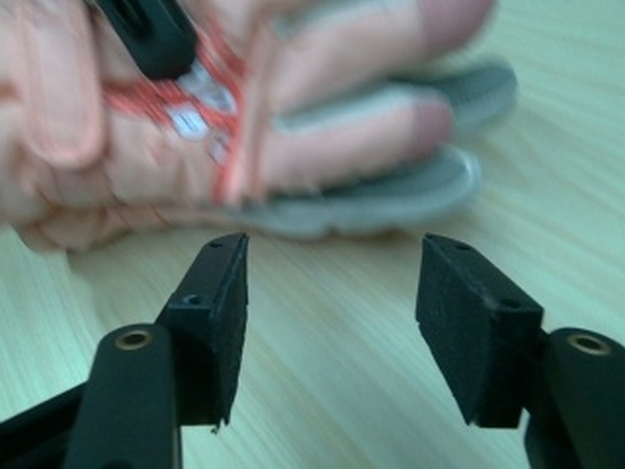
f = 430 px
Prompt: I'd like the distance from the camera to the glove at (172, 126).
Response: 5.8 inches.

Prompt: what depth is the surface at (473, 256) at
Response: The depth is 3.5 inches.

Prompt: Next: the surface at (338, 425) or the surface at (565, 358), which is closer to the camera?
Response: The closer one is the surface at (565, 358).

